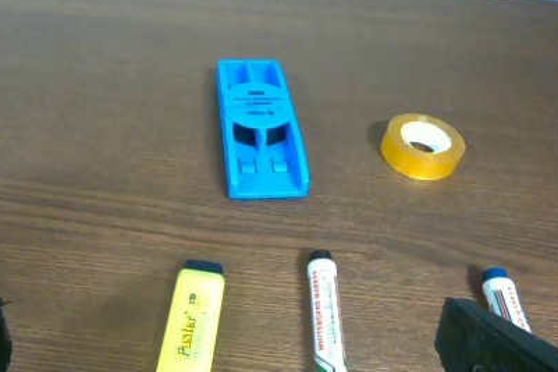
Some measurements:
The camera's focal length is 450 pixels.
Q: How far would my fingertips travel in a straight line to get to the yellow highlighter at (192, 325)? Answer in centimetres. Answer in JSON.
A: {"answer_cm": 14.2}
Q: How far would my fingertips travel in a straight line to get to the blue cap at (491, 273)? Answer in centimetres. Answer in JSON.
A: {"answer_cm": 22.6}
